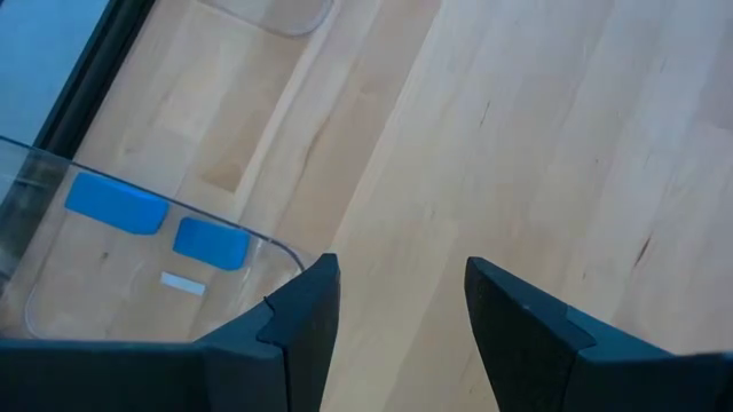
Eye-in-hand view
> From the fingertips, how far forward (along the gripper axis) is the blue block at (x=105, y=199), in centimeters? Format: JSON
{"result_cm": 18.1}
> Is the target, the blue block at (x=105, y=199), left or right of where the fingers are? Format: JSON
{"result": "left"}
